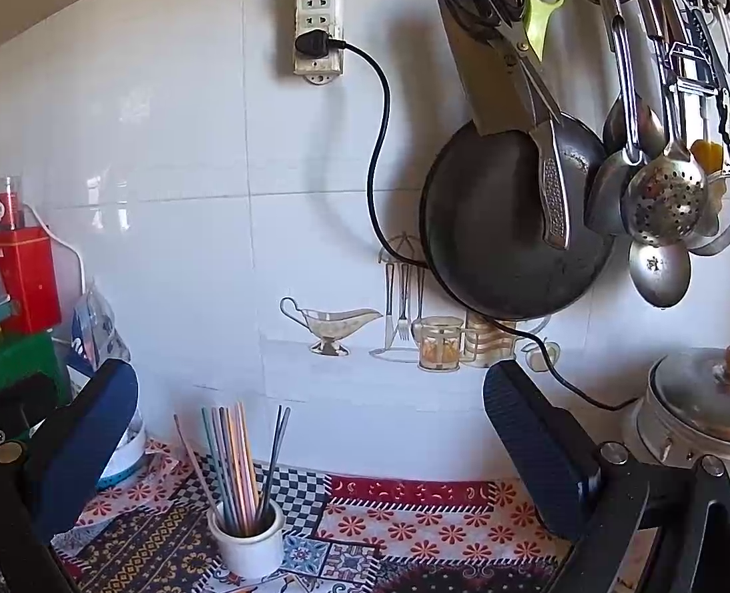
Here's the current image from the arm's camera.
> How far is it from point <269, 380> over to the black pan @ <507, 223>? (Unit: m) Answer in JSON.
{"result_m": 0.389}
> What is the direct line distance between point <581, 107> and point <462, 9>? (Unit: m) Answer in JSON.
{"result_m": 0.189}
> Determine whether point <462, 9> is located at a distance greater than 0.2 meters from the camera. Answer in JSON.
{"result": true}
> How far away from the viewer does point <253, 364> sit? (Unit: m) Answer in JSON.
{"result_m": 0.578}
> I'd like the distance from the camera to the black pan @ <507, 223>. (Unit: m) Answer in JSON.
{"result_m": 0.392}
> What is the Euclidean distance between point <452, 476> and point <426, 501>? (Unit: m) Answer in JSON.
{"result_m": 0.055}
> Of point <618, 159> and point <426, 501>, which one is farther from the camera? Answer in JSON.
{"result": "point <426, 501>"}
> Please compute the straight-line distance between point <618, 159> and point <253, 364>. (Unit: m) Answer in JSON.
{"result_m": 0.533}
